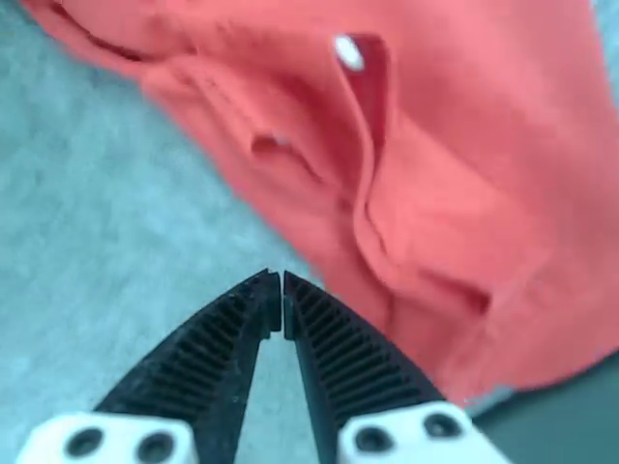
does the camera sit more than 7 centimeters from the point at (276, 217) Yes
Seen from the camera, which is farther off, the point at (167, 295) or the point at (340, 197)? That's the point at (167, 295).
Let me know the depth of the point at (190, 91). Roughly 13.5 centimeters from the viewpoint.
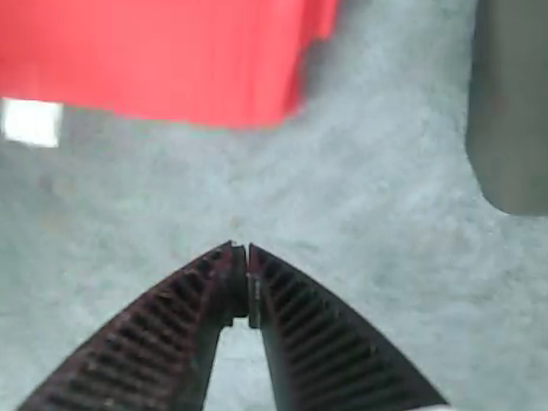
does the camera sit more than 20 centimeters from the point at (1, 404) Yes
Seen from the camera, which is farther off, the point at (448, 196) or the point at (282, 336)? That's the point at (448, 196).
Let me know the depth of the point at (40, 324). Roughly 24.3 centimeters from the viewpoint.
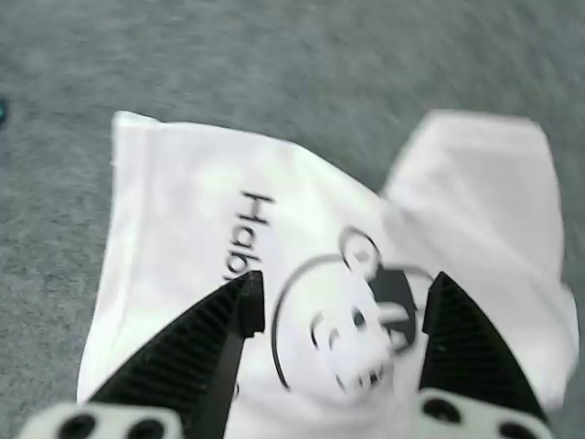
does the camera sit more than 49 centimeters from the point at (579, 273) No
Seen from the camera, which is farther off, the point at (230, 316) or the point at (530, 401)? That's the point at (230, 316).
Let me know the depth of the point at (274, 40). Roughly 24.0 centimeters from the viewpoint.
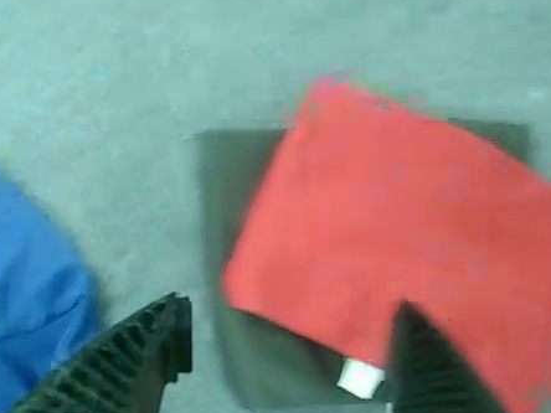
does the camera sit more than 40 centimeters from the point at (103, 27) No
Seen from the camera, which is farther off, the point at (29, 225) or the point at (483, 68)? That's the point at (483, 68).
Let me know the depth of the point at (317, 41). Roughly 34.4 centimeters from the viewpoint.
